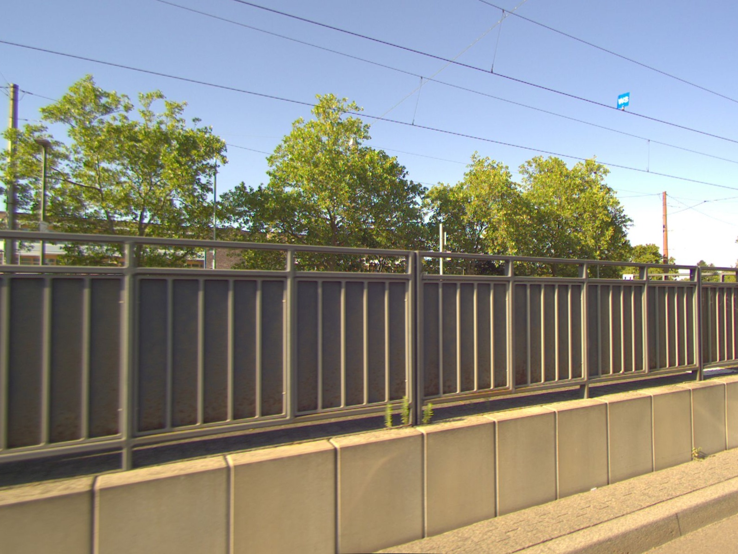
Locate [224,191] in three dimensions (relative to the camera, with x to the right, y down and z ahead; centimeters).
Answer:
(-896, -511, 2895)

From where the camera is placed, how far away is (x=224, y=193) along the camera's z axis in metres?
29.5

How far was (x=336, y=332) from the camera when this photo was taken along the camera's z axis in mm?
2417

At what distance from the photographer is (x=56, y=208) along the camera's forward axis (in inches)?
981

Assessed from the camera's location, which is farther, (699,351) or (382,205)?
(382,205)

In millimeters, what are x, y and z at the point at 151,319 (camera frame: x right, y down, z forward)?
(-945, 178, 2040)

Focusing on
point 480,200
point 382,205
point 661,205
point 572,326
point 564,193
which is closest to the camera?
point 572,326

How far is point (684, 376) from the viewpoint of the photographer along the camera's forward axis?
3632 millimetres

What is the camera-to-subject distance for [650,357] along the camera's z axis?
3.55m

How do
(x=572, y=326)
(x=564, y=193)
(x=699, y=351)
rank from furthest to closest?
(x=564, y=193) → (x=699, y=351) → (x=572, y=326)

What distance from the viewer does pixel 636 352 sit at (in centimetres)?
345

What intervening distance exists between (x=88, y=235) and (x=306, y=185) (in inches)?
1011

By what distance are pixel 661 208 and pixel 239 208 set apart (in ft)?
135

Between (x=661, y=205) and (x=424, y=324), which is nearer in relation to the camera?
(x=424, y=324)

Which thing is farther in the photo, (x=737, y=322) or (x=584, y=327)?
(x=737, y=322)

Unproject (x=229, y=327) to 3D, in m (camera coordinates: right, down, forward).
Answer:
(-0.65, 0.23, 2.18)

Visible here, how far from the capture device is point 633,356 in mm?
3437

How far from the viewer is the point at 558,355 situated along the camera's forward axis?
10.1 feet

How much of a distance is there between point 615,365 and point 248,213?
1025 inches

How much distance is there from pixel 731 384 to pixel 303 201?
25.2 metres

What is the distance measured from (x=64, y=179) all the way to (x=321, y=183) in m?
13.2

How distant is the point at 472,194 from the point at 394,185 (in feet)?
20.0

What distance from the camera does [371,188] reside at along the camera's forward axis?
29258 millimetres
